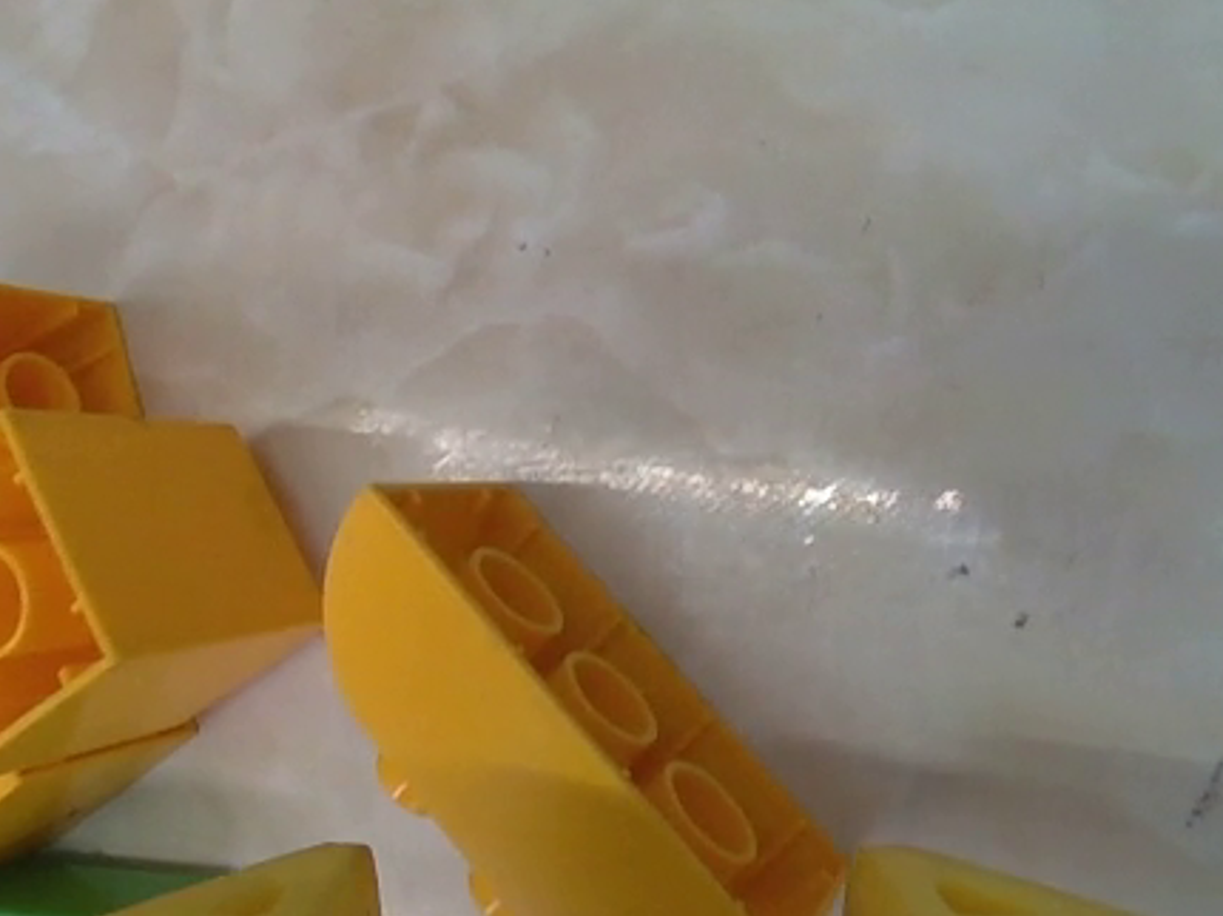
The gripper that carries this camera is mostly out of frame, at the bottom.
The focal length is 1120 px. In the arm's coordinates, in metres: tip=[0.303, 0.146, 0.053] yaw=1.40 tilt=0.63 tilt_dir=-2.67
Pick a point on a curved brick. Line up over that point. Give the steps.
Curved brick: at (578, 749)
Spot straight below the gripper: (671, 855)
Offset right in the picture ≈ -0.009 m
Offset up in the picture ≈ 0.010 m
Picture right, in the arm's axes = (cos(yaw), sin(yaw)) = (cos(1.40), sin(1.40)) = (0.170, 0.985)
Picture up, in the arm's axes = (-sin(yaw), cos(yaw)) = (-0.985, 0.170)
Move = offset right · picture right + offset up · picture up = -0.009 · (0.170, 0.985) + 0.010 · (-0.985, 0.170) = (-0.011, -0.007) m
Goal = tip + move = (0.303, 0.146) + (-0.011, -0.007) = (0.292, 0.139) m
Length of the move = √((-0.011)² + (-0.007)²) = 0.013 m
Lined up before the move (within 0.02 m)? 0.013 < 0.02, so yes
